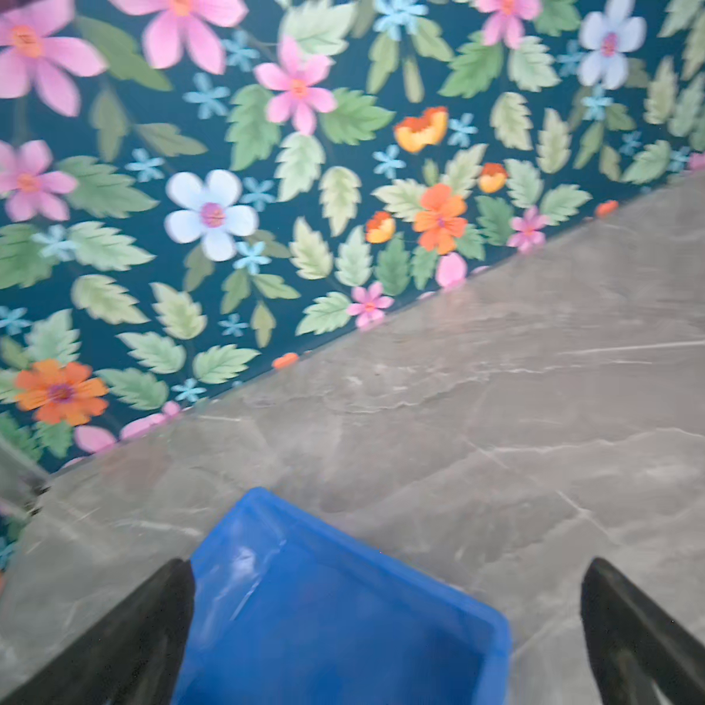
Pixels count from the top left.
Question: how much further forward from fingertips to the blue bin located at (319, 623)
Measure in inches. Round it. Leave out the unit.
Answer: 4

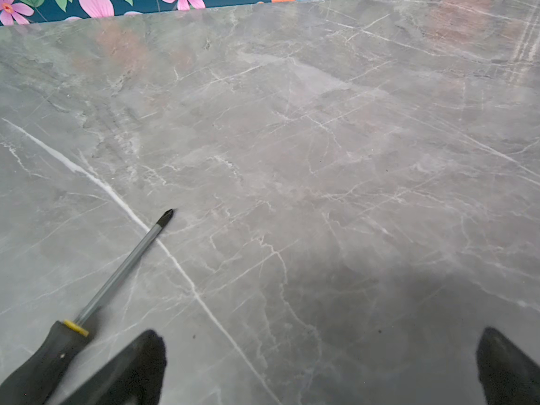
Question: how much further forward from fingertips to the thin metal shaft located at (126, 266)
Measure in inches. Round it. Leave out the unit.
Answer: 3

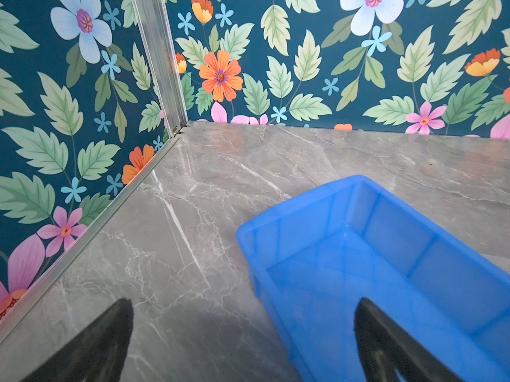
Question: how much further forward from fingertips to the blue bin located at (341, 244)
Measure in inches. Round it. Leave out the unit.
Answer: 4

